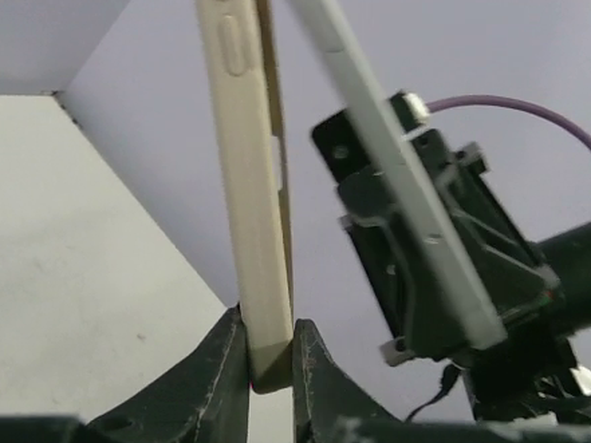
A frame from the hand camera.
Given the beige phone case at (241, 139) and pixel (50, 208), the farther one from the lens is pixel (50, 208).
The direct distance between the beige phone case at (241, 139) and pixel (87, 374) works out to 49.7 centimeters.
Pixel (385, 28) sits 72.0 centimeters from the camera.
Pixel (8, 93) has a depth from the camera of 76.9 centimeters.
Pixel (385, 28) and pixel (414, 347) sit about 59.1 centimeters from each other.
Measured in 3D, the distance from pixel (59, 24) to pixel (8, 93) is 13.0 centimeters.
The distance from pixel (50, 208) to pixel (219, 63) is 61.5 centimeters.
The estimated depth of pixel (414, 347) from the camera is 22.0 centimeters.
